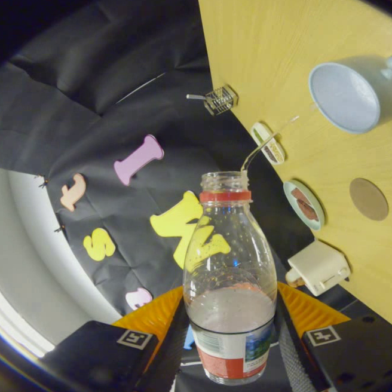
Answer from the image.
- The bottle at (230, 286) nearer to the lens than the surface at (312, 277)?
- yep
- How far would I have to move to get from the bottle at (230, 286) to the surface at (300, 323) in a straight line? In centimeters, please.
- 4.5 centimeters
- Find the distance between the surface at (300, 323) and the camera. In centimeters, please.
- 6.7 centimeters
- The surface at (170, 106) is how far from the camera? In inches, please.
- 35.8 inches
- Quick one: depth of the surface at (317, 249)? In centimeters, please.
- 57.4 centimeters
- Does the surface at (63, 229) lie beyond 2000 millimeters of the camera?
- nope
